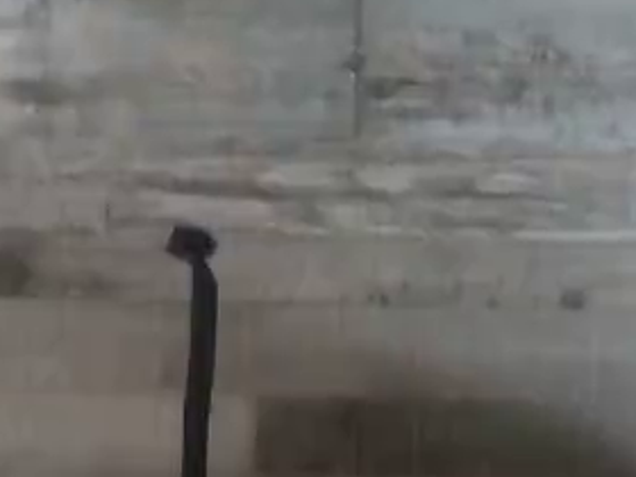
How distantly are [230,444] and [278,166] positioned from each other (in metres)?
0.20

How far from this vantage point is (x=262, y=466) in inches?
38.12

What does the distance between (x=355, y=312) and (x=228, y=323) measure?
9.2 centimetres

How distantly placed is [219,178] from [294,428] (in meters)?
0.19

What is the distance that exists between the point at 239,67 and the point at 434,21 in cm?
14.3

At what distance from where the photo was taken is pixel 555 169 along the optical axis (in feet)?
3.13

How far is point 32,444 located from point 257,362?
17.4 centimetres

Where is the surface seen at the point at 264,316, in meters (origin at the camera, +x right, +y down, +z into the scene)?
(-0.038, 0.056, 0.974)

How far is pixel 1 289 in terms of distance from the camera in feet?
3.27

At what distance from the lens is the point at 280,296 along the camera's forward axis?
3.192ft

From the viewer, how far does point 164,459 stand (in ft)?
3.21

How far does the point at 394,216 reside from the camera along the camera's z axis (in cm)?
96.6

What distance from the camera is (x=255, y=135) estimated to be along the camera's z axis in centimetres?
98.1

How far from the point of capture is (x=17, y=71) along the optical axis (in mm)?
1004

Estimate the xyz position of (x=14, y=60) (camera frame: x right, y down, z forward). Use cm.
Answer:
(-22.0, -12.9, 100.5)

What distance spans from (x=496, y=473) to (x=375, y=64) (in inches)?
11.82

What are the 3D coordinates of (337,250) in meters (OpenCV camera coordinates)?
(0.014, 0.009, 0.969)

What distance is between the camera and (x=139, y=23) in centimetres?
99.6
